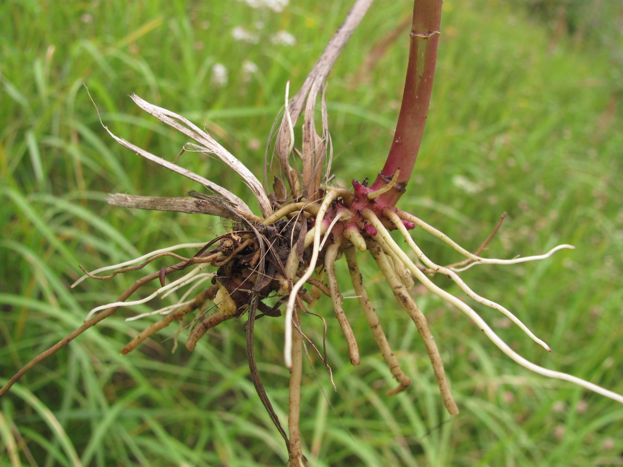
The direct distance between the papery dried leaf at pixel (183, 172) and the thin brown root at pixel (419, 323) works out to 0.069 meters.
From the surface at (256, 263) to the surface at (410, 132) it is 0.047 meters.
The distance separating the surface at (263, 233) and the surface at (266, 253) is roughly 0.005 meters.
The papery dried leaf at pixel (183, 172) is at a depth of 0.160 meters.
The thin brown root at pixel (419, 323) sits 0.175 meters from the camera.
